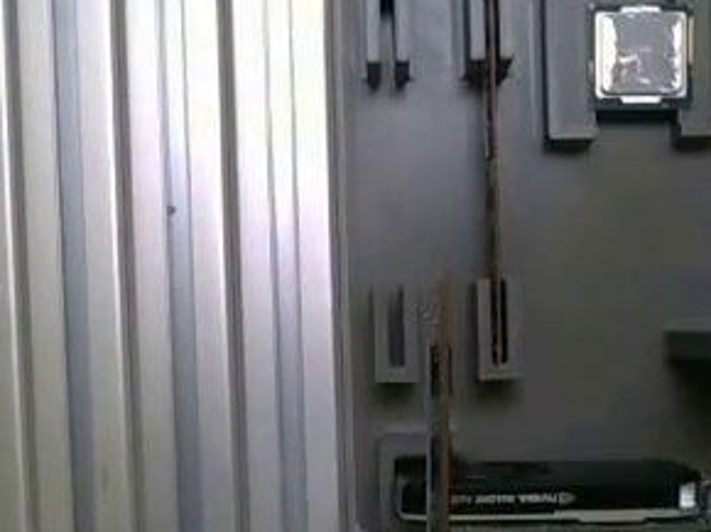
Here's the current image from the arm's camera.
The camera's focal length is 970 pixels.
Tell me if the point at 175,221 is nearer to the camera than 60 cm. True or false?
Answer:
True.
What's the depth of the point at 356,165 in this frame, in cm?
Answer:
About 36.0 cm from the camera.
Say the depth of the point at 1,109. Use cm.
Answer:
That's 36.8 cm.
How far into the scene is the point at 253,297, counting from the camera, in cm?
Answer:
Approximately 36.1 cm.
